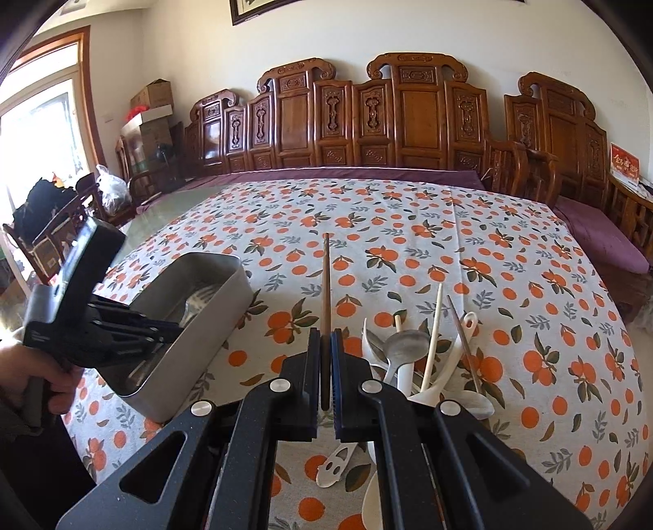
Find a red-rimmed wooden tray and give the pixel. I can't spot any red-rimmed wooden tray.
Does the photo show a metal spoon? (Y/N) Y
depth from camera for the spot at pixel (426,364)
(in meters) 0.197 meters
